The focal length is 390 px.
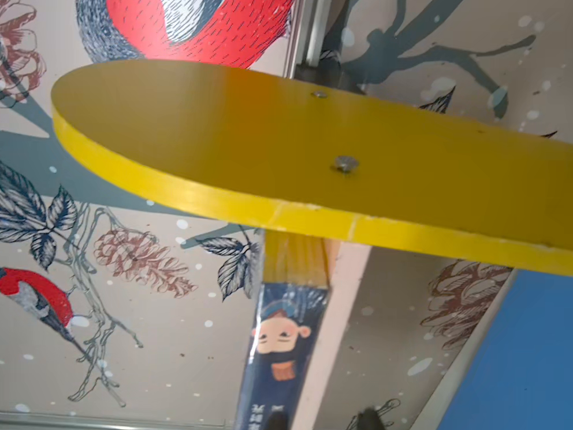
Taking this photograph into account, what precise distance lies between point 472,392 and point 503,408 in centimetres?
5.9

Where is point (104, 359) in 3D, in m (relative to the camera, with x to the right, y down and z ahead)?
(-0.343, 0.259, 0.792)

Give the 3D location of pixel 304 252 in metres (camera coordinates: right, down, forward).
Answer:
(0.009, 0.015, 0.167)

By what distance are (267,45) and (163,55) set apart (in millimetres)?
125

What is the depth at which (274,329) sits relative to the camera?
0.523 ft

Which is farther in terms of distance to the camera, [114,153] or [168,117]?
[168,117]

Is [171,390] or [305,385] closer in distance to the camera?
[305,385]

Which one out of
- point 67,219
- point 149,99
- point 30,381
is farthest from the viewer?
point 30,381

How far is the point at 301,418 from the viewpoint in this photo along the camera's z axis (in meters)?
0.189

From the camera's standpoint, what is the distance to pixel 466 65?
46.7 centimetres

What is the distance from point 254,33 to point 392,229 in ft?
1.264

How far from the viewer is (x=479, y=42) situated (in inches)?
17.75

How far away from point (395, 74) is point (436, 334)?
0.493 m

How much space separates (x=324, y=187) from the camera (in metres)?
0.151

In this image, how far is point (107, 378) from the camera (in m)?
0.819

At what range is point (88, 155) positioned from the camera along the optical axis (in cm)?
15.0

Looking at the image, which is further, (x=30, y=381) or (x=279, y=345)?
(x=30, y=381)

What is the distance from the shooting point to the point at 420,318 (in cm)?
72.0

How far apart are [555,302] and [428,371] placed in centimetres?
50.9

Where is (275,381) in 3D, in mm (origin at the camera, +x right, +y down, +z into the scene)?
(-4, 68, 174)

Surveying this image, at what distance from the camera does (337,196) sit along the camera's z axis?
147 mm

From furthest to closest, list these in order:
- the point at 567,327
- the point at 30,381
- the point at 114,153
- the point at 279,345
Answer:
the point at 30,381
the point at 567,327
the point at 279,345
the point at 114,153

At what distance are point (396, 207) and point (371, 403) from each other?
0.841 m
